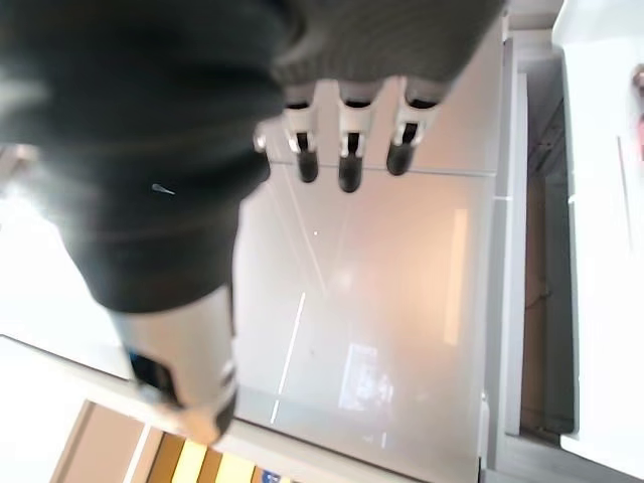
1. Hey, which is nearer the camera, the spot at x=571, y=17 or the spot at x=216, y=277? Tell me briefly.
Pretty sure it's the spot at x=216, y=277.
2. Determine whether the spot at x=609, y=199 is positioned at a distance of less than 85 cm from the camera.
yes
3. Tell me if the spot at x=321, y=337 is beyond 100 cm from the camera.
no
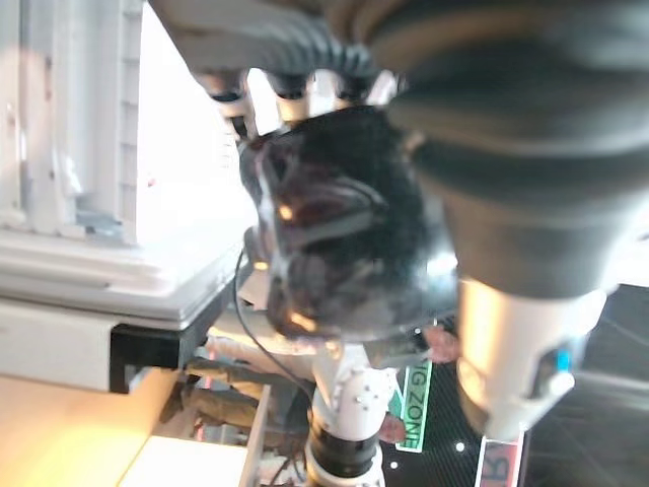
4. Hey, which is nearer the camera, the spot at x=285, y=94 or the spot at x=483, y=320? Tell me briefly.
Pretty sure it's the spot at x=483, y=320.
5. Determine whether the spot at x=249, y=133 is positioned at a distance of less than 7 cm from the camera.
no
6. Tell me if the spot at x=80, y=95 is beyond 47 cm from the camera.
no
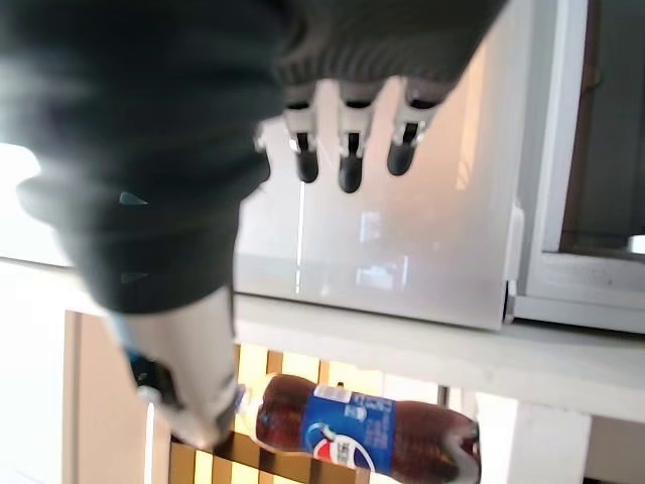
7. Hey, which is nearer the camera, the spot at x=298, y=190 or the spot at x=186, y=285? Tell me briefly.
Pretty sure it's the spot at x=186, y=285.
8. Determine whether the spot at x=189, y=366 is positioned at a distance of less than 20 cm from the camera.
yes
9. Tell me if the spot at x=501, y=114 is beyond 17 cm from the camera.
yes
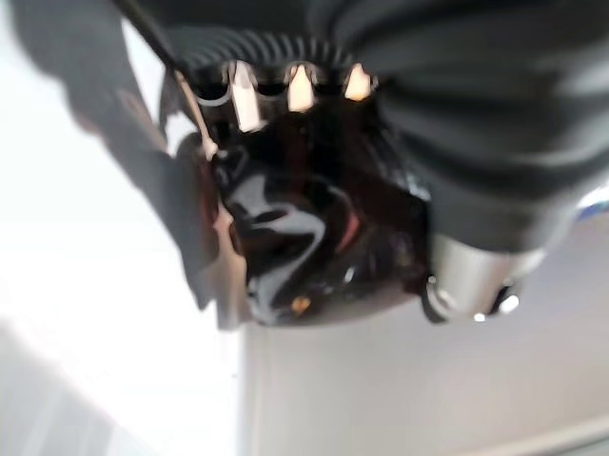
10. Hey, which is nearer the camera, the spot at x=532, y=198 or the spot at x=361, y=258? Tell me briefly.
Pretty sure it's the spot at x=532, y=198.
11. Determine whether the spot at x=232, y=276 is positioned at a distance of less than 32 cm from the camera.
yes
12. Tell me if the spot at x=151, y=93 is beyond 4.4 cm from the camera.
yes
